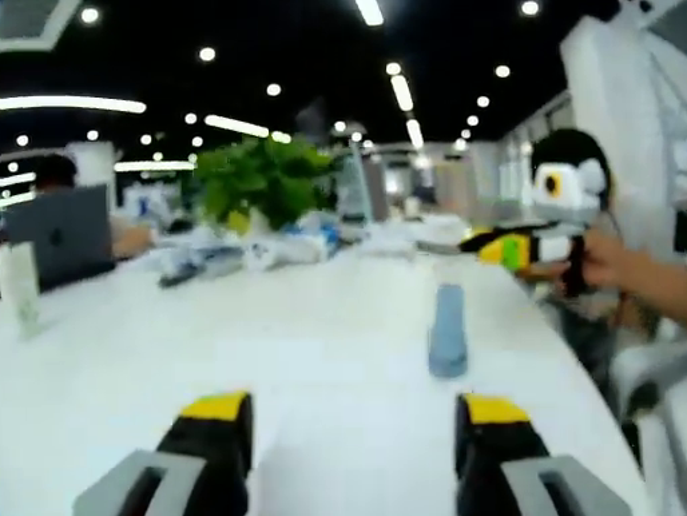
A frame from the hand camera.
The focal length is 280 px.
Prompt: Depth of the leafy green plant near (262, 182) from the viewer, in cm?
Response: 48.6 centimeters

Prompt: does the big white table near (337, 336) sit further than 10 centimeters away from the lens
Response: Yes

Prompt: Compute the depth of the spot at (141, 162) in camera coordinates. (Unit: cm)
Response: 446.0 centimeters

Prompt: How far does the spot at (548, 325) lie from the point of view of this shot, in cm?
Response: 22.1 centimeters

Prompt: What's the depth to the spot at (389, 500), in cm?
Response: 8.9 centimeters

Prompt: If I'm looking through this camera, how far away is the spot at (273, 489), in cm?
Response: 9.6 centimeters

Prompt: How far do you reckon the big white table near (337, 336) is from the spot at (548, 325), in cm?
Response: 21.0 centimeters

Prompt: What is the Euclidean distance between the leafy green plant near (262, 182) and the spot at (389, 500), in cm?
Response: 49.3 centimeters

